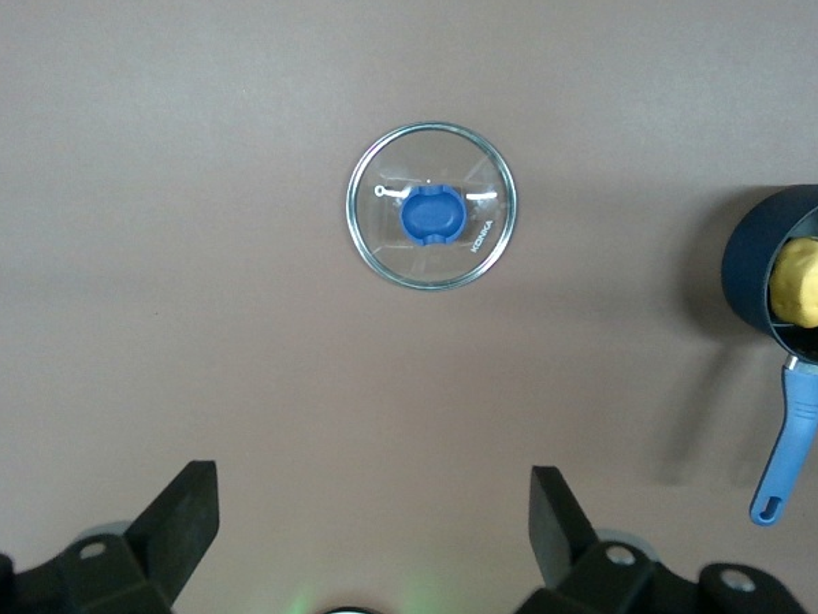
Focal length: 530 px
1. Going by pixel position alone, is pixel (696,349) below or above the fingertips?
Above.
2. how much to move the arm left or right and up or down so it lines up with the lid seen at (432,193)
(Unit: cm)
3.3 centimetres to the right / 12.7 centimetres up.
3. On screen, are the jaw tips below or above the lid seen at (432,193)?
Below.
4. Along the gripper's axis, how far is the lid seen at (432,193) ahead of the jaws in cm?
33.7 centimetres.
